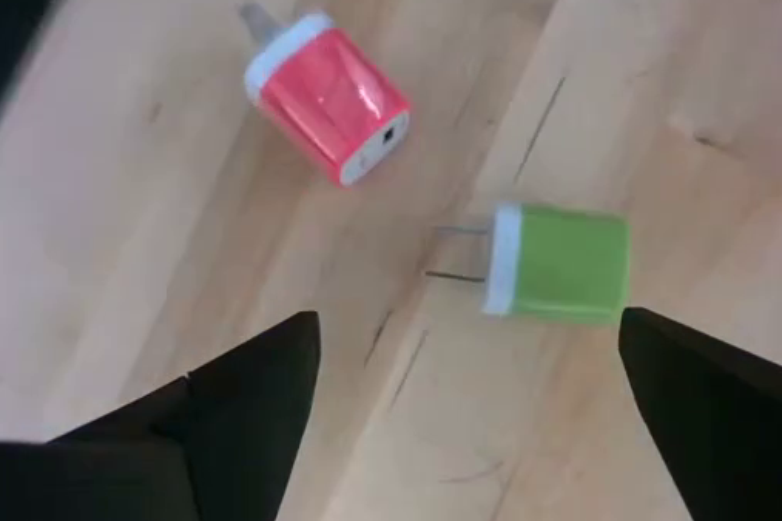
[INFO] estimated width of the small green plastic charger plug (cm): 4
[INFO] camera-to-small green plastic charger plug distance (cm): 13
